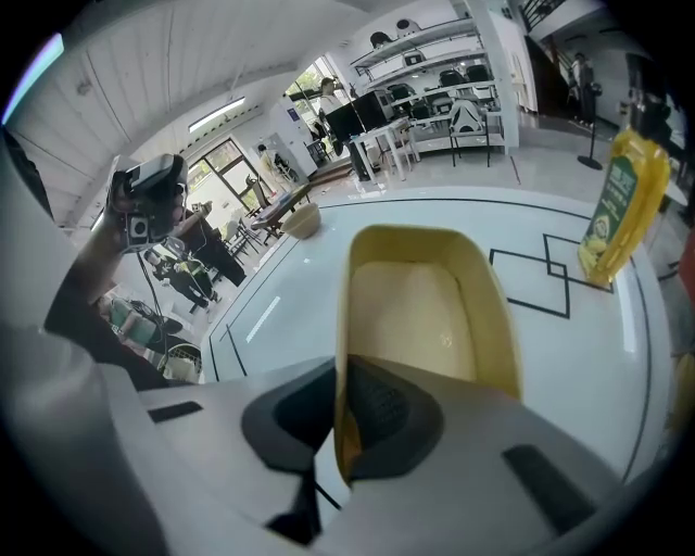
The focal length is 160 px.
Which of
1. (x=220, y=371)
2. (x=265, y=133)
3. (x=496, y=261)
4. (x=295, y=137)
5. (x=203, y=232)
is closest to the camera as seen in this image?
(x=496, y=261)

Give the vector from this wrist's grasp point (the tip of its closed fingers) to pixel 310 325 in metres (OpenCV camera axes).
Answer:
(-0.046, 0.017, 0.121)

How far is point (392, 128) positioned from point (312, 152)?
3813 millimetres

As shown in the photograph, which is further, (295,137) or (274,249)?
(295,137)

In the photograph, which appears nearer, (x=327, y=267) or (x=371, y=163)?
(x=327, y=267)

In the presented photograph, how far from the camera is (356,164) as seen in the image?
2462 mm

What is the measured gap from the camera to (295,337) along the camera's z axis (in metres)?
0.23

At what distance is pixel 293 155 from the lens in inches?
159.66

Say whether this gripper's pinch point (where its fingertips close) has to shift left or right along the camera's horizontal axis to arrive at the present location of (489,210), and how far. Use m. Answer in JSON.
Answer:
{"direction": "right", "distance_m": 0.217}

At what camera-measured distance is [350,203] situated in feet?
1.32

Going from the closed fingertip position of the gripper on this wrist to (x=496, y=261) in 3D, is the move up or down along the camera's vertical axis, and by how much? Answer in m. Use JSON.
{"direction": "up", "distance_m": 0.070}

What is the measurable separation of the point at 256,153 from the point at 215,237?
3.95 m

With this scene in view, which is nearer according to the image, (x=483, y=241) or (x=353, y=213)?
(x=483, y=241)

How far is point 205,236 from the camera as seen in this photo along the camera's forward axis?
1149 mm

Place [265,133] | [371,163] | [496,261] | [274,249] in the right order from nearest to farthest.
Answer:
1. [496,261]
2. [274,249]
3. [371,163]
4. [265,133]

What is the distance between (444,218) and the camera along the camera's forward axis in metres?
0.22

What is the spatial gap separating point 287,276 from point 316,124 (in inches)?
235.71

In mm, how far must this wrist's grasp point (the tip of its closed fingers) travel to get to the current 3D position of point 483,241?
213

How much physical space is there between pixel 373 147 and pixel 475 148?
1.88 meters

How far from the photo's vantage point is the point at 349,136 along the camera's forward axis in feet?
6.34

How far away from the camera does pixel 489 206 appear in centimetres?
19.1

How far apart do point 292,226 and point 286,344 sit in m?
0.32

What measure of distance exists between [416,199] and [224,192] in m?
5.21

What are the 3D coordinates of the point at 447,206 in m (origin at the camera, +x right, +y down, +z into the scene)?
(0.165, -0.114, 0.233)

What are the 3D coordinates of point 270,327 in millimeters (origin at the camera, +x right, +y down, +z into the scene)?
(-133, 89, 266)

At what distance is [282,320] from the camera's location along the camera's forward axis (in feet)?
0.85

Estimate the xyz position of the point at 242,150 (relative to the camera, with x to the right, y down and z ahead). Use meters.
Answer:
(-2.831, -3.433, 3.360)
